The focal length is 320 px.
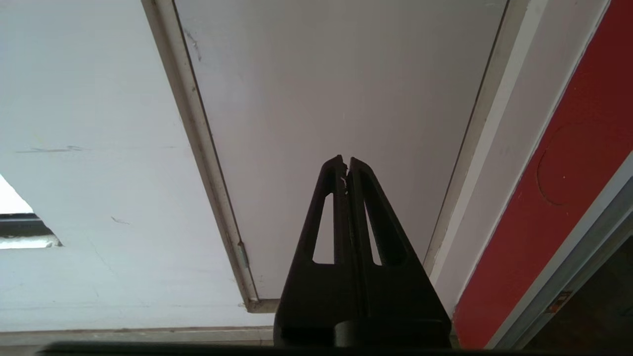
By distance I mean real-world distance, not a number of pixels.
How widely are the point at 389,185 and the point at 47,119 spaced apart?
0.66 m

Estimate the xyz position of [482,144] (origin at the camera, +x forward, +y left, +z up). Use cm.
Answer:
(62.0, -32.0, 6.9)

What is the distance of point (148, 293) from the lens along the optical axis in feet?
3.05

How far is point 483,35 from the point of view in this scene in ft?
1.66

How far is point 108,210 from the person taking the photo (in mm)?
701

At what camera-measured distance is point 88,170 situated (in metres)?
0.63

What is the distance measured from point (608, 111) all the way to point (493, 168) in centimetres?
20.7

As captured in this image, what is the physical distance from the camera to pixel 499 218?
2.344ft

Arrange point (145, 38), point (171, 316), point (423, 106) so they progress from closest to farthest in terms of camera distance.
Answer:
point (145, 38) → point (423, 106) → point (171, 316)

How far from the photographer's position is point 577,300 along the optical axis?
2.033 ft

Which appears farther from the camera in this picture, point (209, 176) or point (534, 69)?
point (209, 176)

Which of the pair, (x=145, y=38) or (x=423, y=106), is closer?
(x=145, y=38)

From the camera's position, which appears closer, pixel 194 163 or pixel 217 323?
pixel 194 163

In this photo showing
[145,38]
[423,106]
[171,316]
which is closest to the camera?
[145,38]

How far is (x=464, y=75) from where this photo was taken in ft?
1.80

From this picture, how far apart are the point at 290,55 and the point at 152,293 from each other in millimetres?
804

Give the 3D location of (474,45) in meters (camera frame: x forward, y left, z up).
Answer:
(0.516, -0.253, 0.217)

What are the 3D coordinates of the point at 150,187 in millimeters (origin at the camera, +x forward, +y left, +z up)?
(658, 344, -15)

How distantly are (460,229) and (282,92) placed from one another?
1.684 feet

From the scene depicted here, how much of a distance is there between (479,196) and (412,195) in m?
0.14

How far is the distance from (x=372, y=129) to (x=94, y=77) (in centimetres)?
47.8

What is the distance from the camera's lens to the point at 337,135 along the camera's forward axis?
24.33 inches

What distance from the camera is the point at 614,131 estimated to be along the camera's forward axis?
440 millimetres
